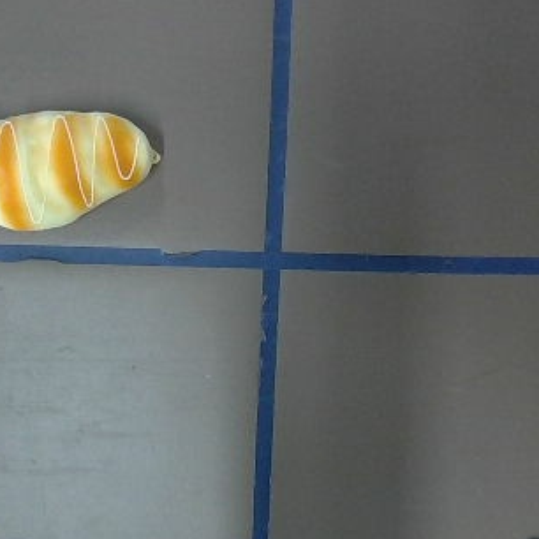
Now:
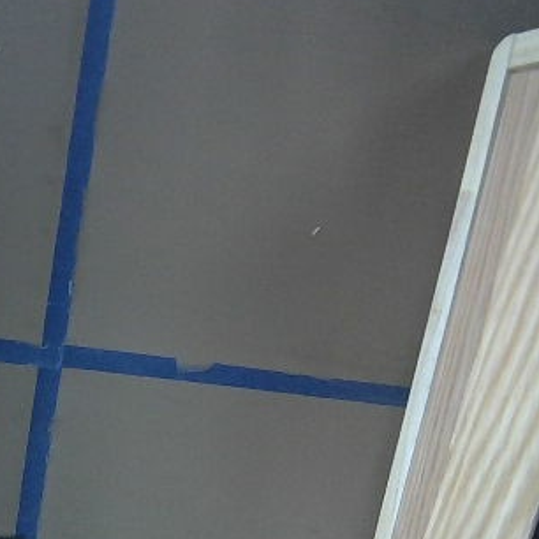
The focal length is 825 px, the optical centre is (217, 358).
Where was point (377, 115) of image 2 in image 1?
out of view
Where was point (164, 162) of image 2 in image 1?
out of view
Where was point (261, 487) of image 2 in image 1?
out of view
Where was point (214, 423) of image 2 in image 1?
out of view
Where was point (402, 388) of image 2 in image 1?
out of view
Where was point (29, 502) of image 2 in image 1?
out of view
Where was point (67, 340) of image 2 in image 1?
out of view
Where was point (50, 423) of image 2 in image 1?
out of view
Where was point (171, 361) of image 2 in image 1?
out of view
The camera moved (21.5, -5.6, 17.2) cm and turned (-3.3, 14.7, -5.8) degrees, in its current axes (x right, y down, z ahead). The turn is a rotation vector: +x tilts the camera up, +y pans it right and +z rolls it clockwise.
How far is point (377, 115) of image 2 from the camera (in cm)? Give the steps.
In image 1: out of view, so can't triangulate
Depth ≈ 35.2 cm
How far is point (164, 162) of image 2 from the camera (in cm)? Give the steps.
In image 1: out of view, so can't triangulate
Depth ≈ 33.6 cm
